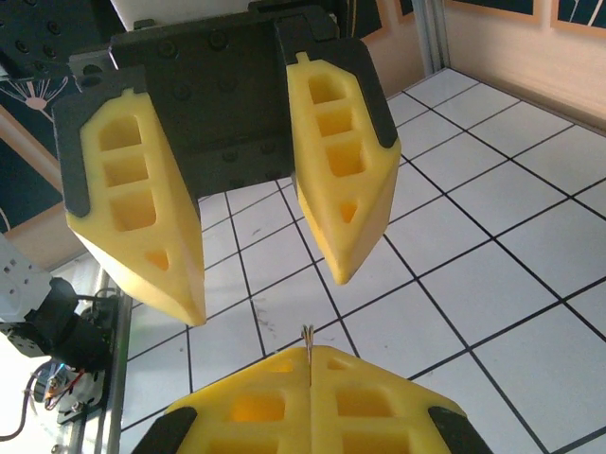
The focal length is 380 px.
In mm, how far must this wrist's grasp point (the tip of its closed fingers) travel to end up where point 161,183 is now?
61

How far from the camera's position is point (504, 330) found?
1.178ft

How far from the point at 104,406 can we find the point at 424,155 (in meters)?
0.573

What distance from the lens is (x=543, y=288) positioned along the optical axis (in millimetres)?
371

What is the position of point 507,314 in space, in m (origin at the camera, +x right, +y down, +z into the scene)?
(0.202, 0.083, 0.367)

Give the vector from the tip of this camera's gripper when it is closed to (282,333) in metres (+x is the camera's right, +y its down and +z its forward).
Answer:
(-0.027, 0.091, 0.363)

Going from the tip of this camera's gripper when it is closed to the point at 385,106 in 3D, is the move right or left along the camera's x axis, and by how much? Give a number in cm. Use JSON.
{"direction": "right", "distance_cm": 2.2}

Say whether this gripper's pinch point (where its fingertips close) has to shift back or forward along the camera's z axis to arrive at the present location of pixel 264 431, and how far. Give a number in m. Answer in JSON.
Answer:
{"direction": "back", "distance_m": 0.035}

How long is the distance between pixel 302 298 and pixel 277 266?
2.97 inches

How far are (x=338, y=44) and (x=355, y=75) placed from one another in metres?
0.013

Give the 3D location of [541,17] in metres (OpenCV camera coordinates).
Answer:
(0.323, -0.289, 0.502)

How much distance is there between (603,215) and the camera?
398 mm

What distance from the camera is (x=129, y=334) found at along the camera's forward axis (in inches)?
22.17

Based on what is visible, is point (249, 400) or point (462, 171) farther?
point (462, 171)

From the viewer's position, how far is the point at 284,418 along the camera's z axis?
61mm

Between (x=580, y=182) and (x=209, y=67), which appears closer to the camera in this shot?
(x=209, y=67)

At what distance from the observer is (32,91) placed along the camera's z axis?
1.935ft

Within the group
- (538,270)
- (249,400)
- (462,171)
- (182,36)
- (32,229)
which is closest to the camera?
(249,400)

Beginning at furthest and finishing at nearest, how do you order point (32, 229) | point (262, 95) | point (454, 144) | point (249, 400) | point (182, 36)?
point (32, 229)
point (454, 144)
point (262, 95)
point (182, 36)
point (249, 400)

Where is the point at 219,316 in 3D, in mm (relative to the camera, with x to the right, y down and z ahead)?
(-115, 118, 515)

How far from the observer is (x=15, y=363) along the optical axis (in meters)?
0.625

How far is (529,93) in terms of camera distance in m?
0.585

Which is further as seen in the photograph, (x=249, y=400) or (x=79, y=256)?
(x=79, y=256)

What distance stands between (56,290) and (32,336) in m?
0.060

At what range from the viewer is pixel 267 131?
0.149 meters

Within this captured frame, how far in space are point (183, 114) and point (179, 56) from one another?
2.1 cm

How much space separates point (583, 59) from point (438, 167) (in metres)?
0.216
